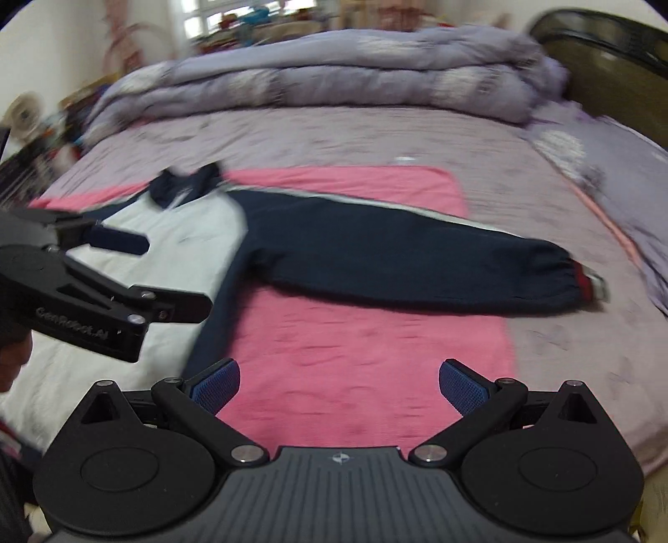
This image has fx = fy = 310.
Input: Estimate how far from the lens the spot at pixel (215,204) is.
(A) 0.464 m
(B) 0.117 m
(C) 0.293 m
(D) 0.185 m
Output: A
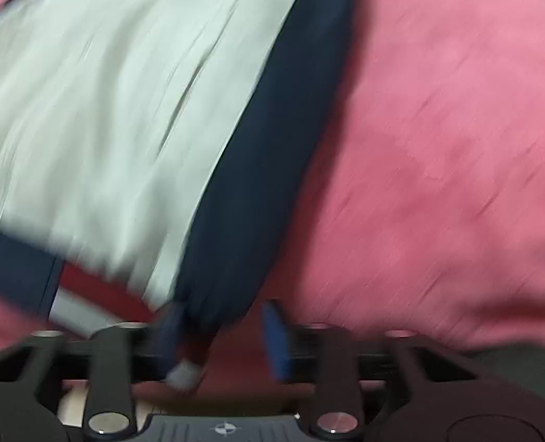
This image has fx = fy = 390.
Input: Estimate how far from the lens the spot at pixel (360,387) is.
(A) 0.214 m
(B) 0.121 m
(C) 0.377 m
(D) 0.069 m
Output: D
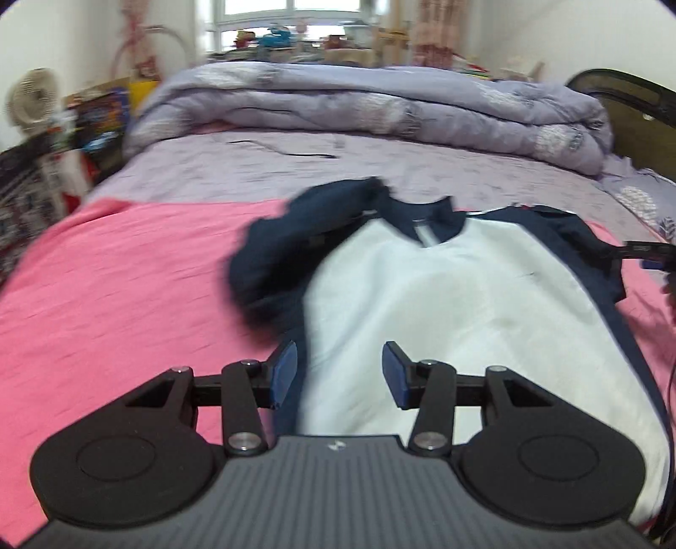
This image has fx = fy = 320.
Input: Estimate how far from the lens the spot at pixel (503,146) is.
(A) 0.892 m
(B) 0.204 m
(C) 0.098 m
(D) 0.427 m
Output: A
